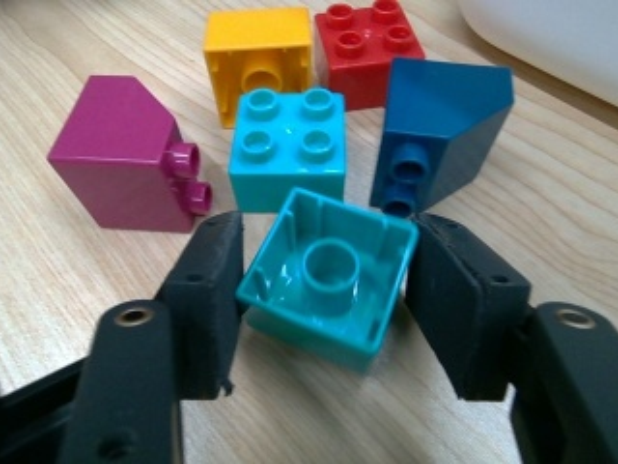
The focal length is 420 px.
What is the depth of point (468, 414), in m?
0.095
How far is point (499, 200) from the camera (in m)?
0.126
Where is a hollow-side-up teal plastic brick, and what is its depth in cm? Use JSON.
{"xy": [323, 229], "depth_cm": 8.8}
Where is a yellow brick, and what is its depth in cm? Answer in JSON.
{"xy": [257, 45], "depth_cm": 12.1}
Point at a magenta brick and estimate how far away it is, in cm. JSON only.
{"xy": [124, 161], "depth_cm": 10.0}
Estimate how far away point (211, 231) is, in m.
0.087
